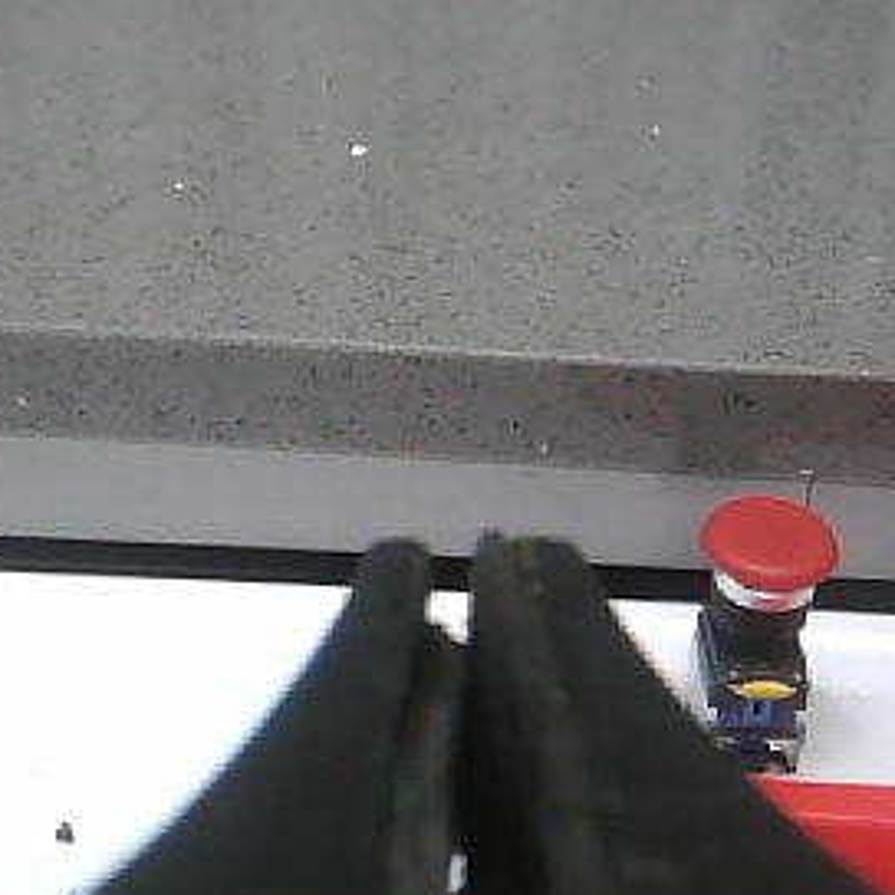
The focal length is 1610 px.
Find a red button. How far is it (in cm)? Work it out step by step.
Position in the image: (765, 541)
Edge pixels: (702, 542), (837, 542)
Size in the image = 837 - 702 = 135 px
True size: about 3.8 cm
Depth = focal length * true size / size in the image = 1610 * 3.8 / 135 = 45.3 cm
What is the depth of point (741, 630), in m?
0.46
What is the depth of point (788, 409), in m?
0.51
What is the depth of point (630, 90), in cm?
72.5
